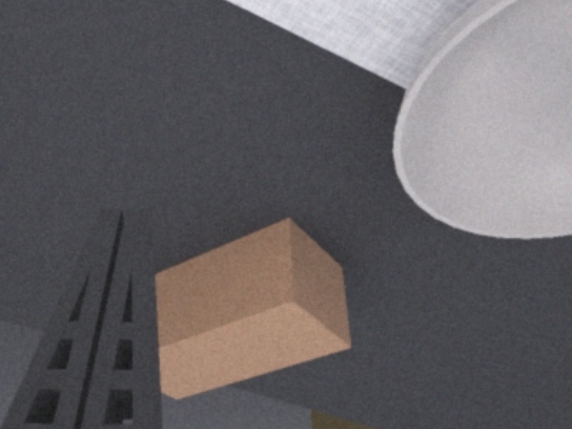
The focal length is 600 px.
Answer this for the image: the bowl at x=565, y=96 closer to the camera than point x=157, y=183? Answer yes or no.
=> Yes.
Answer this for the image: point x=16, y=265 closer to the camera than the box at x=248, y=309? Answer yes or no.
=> No.
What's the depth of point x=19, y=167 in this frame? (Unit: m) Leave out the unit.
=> 0.324
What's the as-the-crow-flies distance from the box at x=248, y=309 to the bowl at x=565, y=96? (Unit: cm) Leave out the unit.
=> 19.9
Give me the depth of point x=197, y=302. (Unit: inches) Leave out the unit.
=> 14.6
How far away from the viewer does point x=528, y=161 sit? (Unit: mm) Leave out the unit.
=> 311
